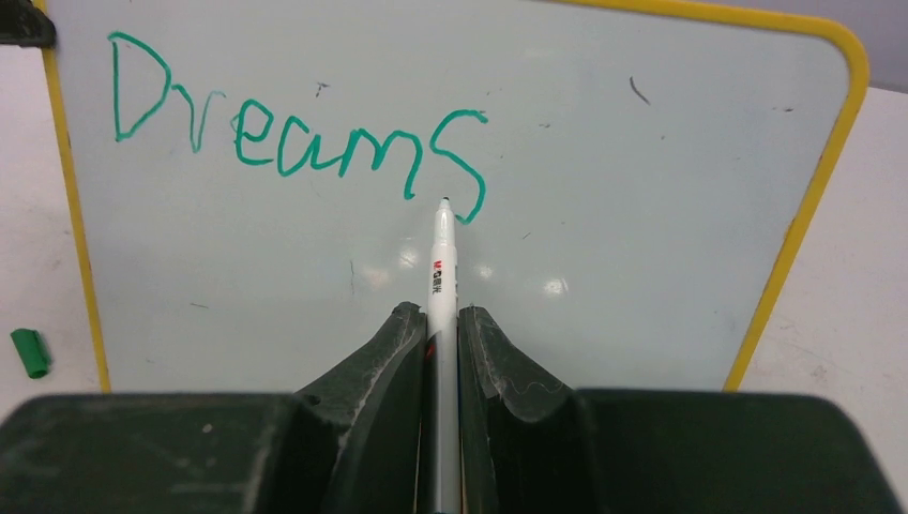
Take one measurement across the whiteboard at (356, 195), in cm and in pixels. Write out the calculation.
Physical size: about 35.1 cm
Edge pixels: (71, 195), (819, 195)
Apparent size = 819 - 71 = 748 px
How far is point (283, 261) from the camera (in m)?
0.234
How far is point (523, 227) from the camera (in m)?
0.209
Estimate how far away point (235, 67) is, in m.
0.206
